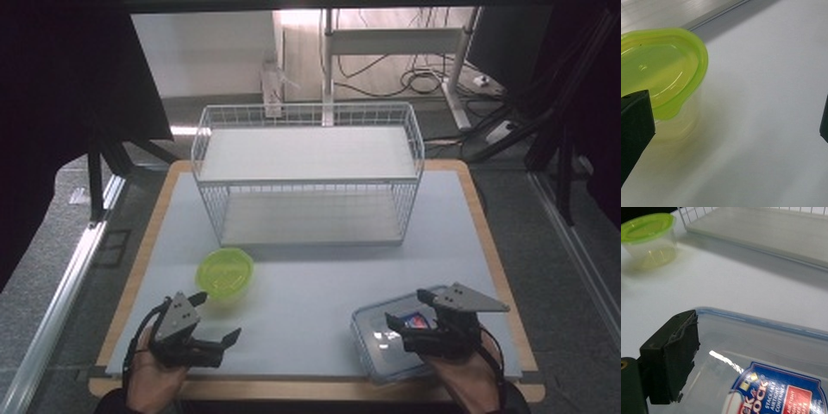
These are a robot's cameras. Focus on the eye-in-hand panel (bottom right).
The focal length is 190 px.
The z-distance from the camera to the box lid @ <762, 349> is 200 mm.
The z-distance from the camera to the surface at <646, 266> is 367 mm.
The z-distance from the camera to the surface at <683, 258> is 362 mm.
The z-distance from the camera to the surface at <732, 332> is 225 mm.
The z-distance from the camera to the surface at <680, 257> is 365 mm.
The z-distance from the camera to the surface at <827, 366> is 171 mm.
